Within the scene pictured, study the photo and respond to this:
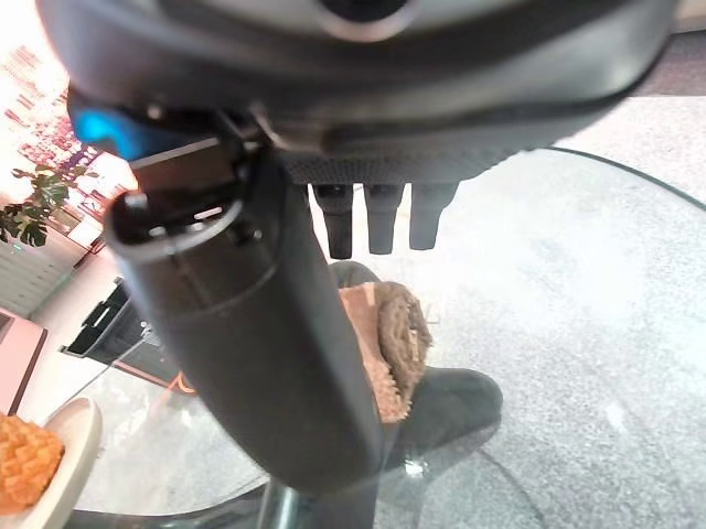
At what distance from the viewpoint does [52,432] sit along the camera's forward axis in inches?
14.70

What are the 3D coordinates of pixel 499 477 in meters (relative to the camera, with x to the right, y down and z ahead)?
(0.194, 0.267, 0.435)

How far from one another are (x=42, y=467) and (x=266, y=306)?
456mm

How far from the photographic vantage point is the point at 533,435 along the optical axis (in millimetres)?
439

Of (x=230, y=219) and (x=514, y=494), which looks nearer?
(x=230, y=219)

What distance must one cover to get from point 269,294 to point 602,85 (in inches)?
2.42

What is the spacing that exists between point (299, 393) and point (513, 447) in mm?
483

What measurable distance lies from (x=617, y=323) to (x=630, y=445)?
164 mm

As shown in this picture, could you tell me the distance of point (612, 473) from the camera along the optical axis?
0.384 meters

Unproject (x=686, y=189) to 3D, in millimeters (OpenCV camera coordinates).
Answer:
(560, -142, 548)

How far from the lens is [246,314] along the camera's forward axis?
0.060 meters

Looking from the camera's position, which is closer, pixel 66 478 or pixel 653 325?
pixel 66 478

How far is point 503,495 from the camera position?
1.384ft

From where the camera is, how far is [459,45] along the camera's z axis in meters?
0.043

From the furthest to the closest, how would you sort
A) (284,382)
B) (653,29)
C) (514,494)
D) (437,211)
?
(514,494)
(437,211)
(284,382)
(653,29)

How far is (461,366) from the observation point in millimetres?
554

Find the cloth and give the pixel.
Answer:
(388, 342)

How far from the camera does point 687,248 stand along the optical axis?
0.483 metres
